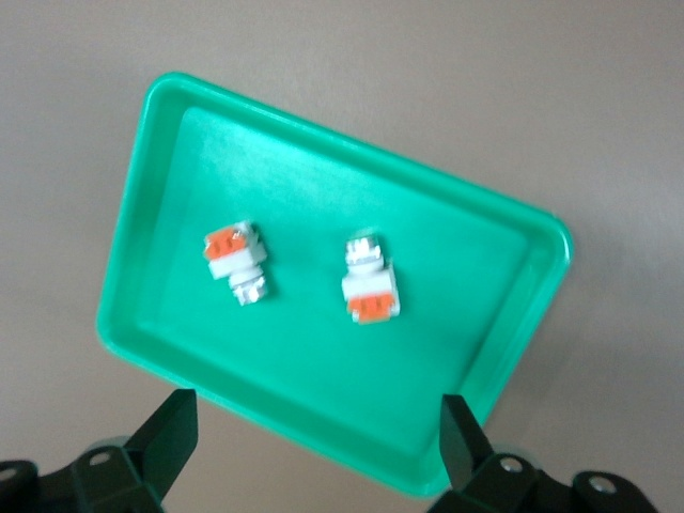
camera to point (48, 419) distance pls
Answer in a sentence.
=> The depth is 437 millimeters.
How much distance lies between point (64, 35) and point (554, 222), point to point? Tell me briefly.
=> Around 415 millimeters.
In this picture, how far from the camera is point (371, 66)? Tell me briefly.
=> Depth: 304 millimeters.
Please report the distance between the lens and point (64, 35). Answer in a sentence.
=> I'd say 344 millimeters.
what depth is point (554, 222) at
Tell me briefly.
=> Maybe 279 millimeters.
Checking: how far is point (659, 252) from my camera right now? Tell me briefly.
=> About 293 millimeters.
